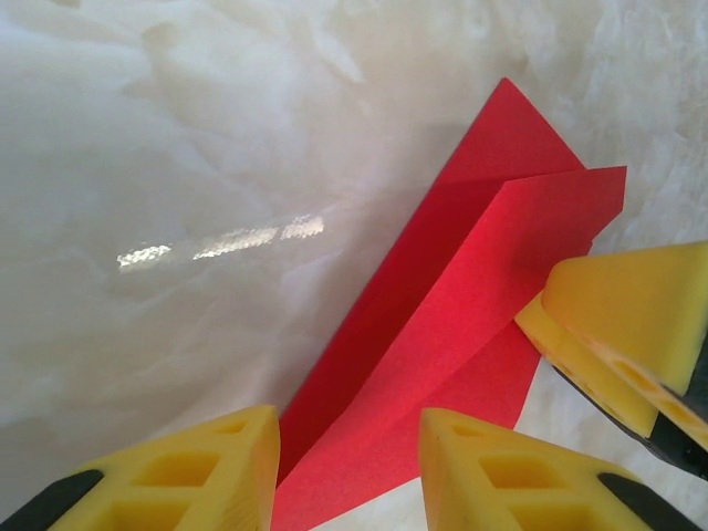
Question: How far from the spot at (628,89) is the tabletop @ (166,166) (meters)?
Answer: 0.232

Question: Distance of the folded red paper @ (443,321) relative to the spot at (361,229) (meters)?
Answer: 0.036

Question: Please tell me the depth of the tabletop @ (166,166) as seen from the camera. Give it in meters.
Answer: 0.099

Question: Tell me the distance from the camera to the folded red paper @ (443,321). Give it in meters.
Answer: 0.114

